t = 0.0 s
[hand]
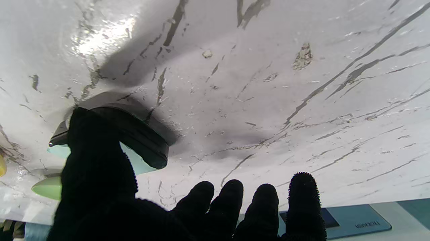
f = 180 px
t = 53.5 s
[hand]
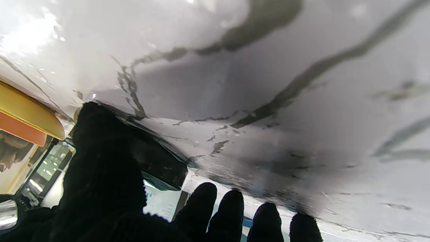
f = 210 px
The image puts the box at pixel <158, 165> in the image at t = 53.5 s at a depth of 12.7cm.
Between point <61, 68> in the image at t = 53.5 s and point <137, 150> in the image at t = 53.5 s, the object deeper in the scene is point <137, 150> in the image at t = 53.5 s.
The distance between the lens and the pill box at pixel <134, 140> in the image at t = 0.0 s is 11.7cm.
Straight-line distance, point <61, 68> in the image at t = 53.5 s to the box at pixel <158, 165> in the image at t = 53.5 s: 7.0cm.
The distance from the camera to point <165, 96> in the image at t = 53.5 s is 6.7cm.
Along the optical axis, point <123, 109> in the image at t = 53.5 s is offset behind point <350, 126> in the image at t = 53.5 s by 5.8cm.
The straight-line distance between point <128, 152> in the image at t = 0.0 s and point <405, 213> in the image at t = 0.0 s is 68.6cm.
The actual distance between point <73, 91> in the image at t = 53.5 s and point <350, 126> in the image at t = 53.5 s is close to 12.1cm.
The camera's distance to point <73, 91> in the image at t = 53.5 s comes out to 10.8cm.
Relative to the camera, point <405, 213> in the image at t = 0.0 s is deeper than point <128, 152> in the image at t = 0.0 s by 33.7cm.
